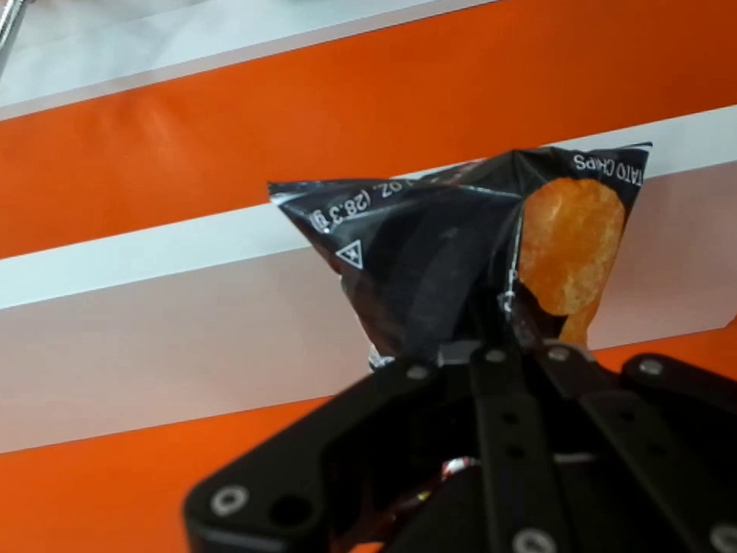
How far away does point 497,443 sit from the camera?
0.089 meters

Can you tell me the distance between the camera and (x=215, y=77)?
630 millimetres

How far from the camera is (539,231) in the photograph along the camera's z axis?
0.153 m

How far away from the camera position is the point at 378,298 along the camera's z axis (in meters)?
0.155

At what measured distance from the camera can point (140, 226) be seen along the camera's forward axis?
0.559 m

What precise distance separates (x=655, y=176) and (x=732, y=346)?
0.215 meters

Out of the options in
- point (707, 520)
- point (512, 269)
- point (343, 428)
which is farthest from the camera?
point (512, 269)

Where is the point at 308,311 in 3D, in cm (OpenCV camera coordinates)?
(-2.9, 1.7, 27.4)

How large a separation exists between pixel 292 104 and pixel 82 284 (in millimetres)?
398

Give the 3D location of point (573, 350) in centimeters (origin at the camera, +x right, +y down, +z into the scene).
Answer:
(4.8, 1.7, 12.9)

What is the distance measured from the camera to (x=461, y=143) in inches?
20.62

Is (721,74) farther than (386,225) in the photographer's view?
Yes

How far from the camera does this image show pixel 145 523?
38.9cm

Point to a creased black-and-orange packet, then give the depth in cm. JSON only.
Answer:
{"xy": [434, 253], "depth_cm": 15.0}

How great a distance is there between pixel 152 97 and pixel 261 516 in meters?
0.644

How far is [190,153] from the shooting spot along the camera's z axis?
0.590 m

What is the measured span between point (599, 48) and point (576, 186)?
46.7 centimetres

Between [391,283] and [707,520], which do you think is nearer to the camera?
[707,520]
